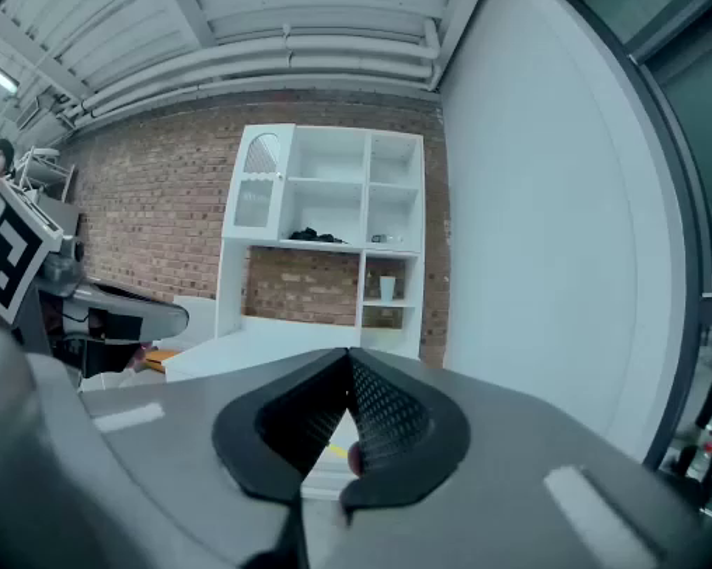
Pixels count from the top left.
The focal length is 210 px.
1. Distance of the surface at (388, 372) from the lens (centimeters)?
9.1 cm.
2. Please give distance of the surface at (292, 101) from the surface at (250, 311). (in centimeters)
160.1 cm.
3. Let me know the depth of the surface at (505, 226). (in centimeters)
82.3 cm.
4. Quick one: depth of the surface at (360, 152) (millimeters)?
1142 mm.
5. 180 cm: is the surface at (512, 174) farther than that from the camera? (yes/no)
No.
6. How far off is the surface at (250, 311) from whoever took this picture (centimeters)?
128.6 cm.
